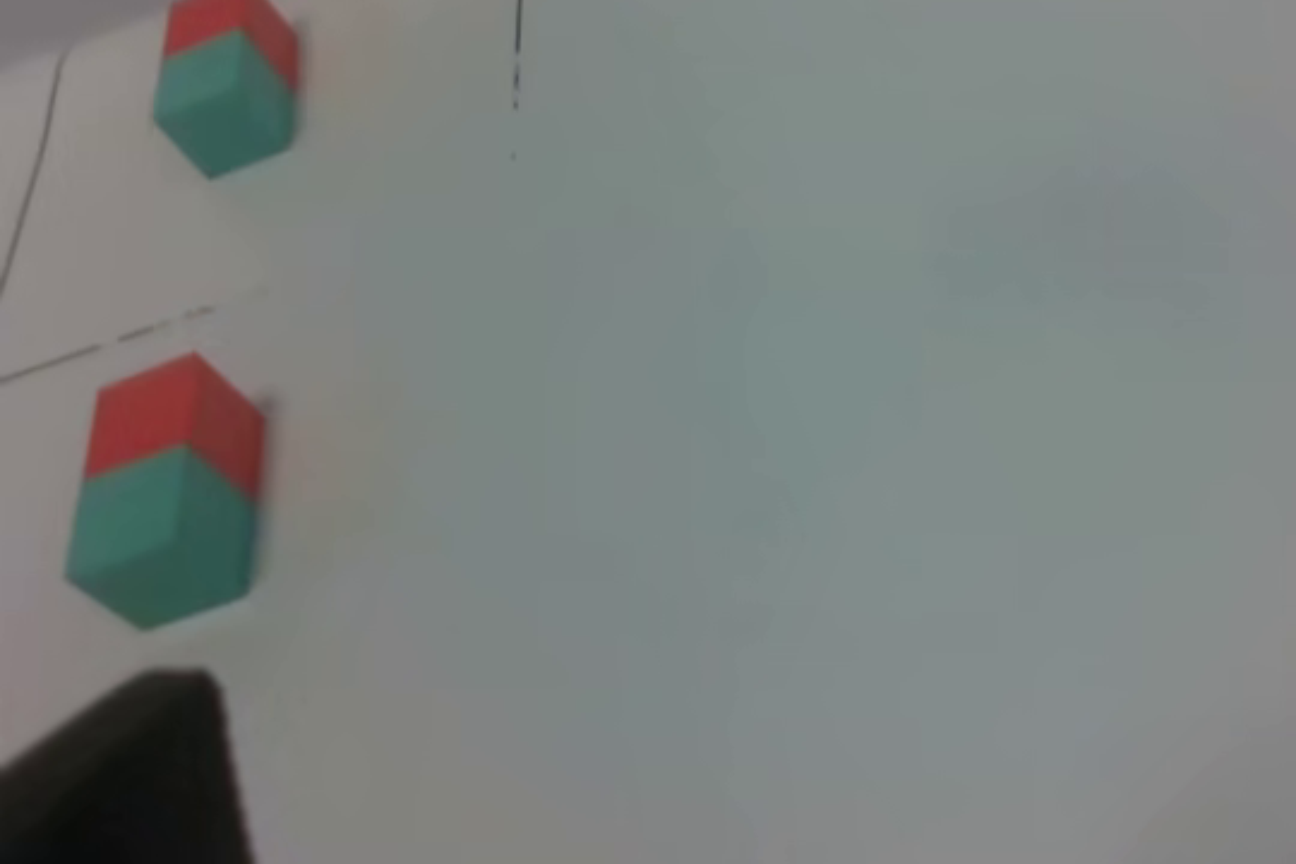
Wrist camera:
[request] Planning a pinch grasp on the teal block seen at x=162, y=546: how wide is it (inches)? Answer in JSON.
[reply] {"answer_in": 2.5}
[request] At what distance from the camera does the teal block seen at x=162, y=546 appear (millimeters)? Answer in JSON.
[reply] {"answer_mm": 449}
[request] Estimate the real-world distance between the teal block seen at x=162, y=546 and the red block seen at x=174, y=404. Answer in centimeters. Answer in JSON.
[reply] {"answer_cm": 5.6}
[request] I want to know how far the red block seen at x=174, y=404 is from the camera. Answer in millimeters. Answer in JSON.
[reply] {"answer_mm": 484}
